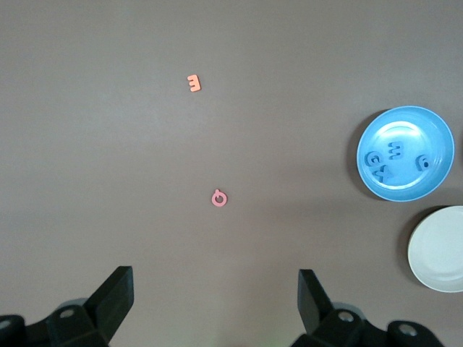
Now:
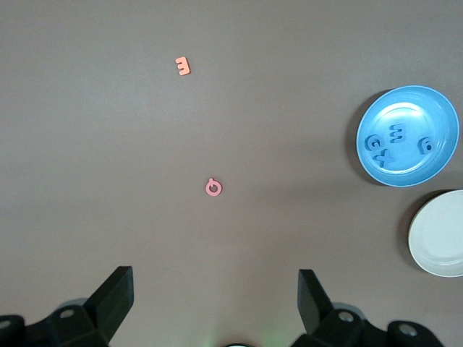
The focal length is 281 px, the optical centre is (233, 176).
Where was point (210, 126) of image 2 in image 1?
[217, 139]
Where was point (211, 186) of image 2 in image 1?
[217, 197]
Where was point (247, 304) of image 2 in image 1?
[249, 315]
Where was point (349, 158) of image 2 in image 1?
[349, 173]
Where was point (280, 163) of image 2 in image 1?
[283, 176]
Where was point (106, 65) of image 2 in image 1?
[122, 81]
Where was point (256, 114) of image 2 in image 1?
[261, 129]
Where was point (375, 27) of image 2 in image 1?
[374, 51]
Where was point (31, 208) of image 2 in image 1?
[43, 214]
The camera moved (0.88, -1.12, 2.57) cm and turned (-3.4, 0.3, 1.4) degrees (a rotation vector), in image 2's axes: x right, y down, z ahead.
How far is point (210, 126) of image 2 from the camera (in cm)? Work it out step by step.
In image 1: (217, 139)
Lens distortion: small
With the camera's turn undone = (217, 139) rotated by (3.4, -0.3, -1.4) degrees = (214, 122)
Disparity in x = 214 − 210 = 4 px, too small to triangulate
Depth ≈ 57.5 cm
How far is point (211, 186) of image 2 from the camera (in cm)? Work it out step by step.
In image 1: (217, 197)
Lens distortion: small
With the camera's turn undone = (217, 197) rotated by (3.4, -0.3, -1.4) degrees = (216, 181)
Disparity in x = 216 − 211 = 5 px, too small to triangulate
Depth ≈ 60.1 cm
